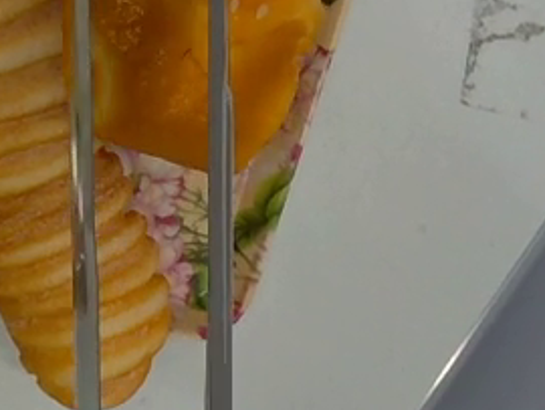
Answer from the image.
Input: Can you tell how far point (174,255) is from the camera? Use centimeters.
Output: 29.9 cm
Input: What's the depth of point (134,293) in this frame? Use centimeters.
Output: 24.1 cm
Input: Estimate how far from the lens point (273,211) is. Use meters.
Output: 0.305 m
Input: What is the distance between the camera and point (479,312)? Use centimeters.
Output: 40.0 cm
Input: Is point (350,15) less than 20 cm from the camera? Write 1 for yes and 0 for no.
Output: 0
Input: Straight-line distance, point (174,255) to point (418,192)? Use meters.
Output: 0.119 m
